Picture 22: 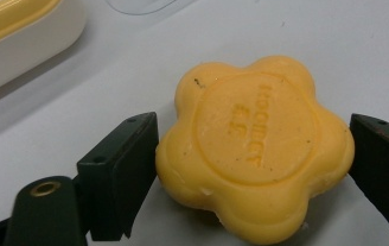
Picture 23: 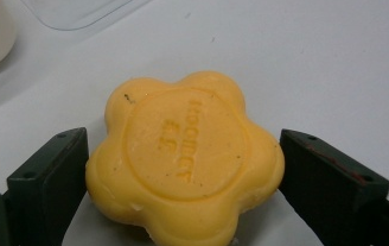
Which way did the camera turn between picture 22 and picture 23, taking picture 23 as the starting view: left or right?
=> left
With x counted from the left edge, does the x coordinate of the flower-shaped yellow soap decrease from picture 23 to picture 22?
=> no
